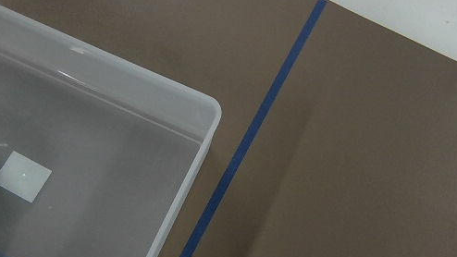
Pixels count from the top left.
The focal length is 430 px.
3 centimetres wide hole, the small white label near 21,176 pass or not
True or false? False.
